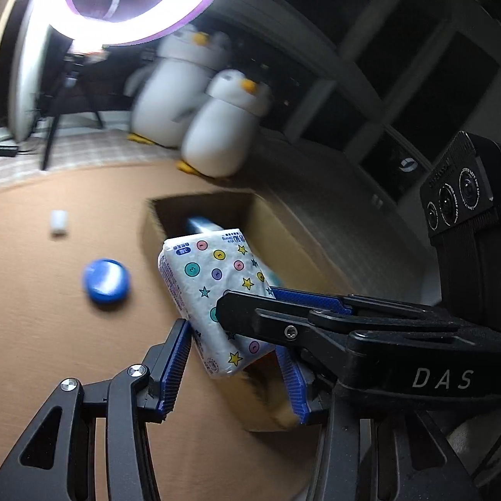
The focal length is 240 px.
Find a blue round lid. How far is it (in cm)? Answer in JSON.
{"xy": [106, 277], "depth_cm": 22.0}
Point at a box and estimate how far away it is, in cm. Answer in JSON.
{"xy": [256, 395], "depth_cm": 16.0}
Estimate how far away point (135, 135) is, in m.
0.418
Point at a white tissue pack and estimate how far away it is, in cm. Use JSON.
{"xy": [200, 266], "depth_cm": 11.4}
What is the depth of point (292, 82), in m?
0.634
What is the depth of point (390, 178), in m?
1.211
